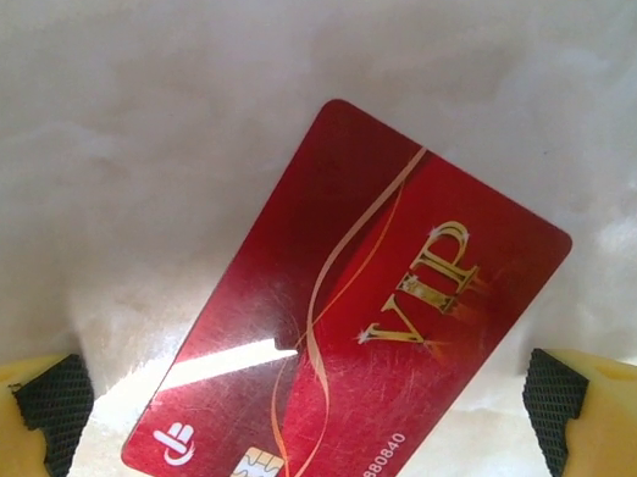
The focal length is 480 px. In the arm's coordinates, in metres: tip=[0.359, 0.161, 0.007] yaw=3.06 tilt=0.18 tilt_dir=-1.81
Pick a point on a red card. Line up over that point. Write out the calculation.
Red card: at (365, 310)
Where the gripper would land: (307, 370)
Gap right in the image ≈ 0.011 m
Gap up in the image ≈ 0.013 m
Image right, in the arm's axes = (cos(yaw), sin(yaw)) = (cos(3.06), sin(3.06)) = (-0.997, 0.082)
Image up, in the arm's axes = (-sin(yaw), cos(yaw)) = (-0.082, -0.997)
Move = gap right · image right + gap up · image up = 0.011 · (-0.997, 0.082) + 0.013 · (-0.082, -0.997) = (-0.012, -0.012) m
New position = tip + move = (0.359, 0.161) + (-0.012, -0.012) = (0.347, 0.149) m
Distance to move = √((-0.012)² + (-0.012)²) = 0.017 m
Lined up already (within 0.02 m)? 0.017 < 0.02, so yes
